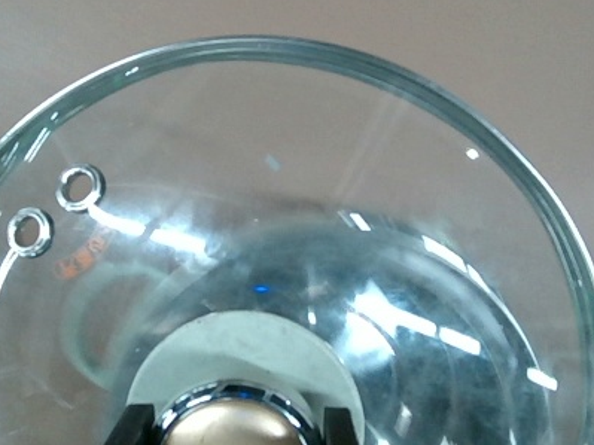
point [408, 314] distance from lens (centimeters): 21.7
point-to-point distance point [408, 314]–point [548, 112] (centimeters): 28.7
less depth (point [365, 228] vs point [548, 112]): point [365, 228]
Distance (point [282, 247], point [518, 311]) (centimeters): 13.2
